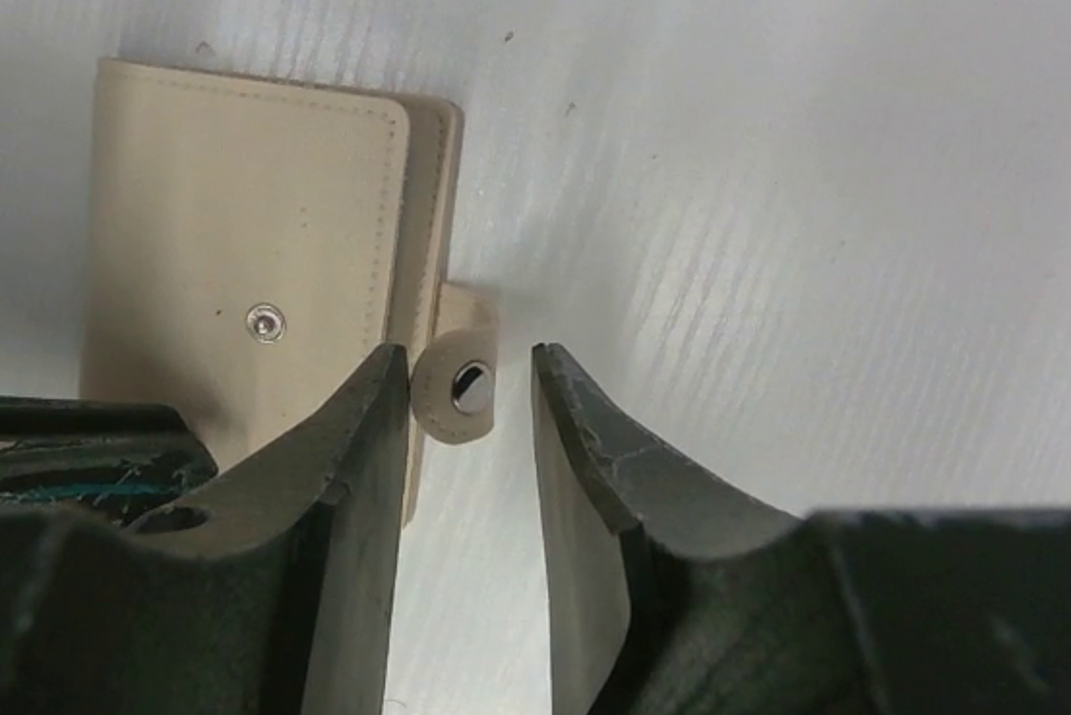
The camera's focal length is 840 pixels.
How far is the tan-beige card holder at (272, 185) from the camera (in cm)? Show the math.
Physical size ≈ 9.3 cm
Edges: (90, 268), (494, 316)
Apparent size = √((494 − 90)² + (316 − 268)²) = 407 px
Depth = focal length × physical size ÷ apparent size = 840 × 9.3 ÷ 407 = 19.2 cm
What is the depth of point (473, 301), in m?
0.19
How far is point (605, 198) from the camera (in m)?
0.19
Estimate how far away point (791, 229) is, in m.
0.18
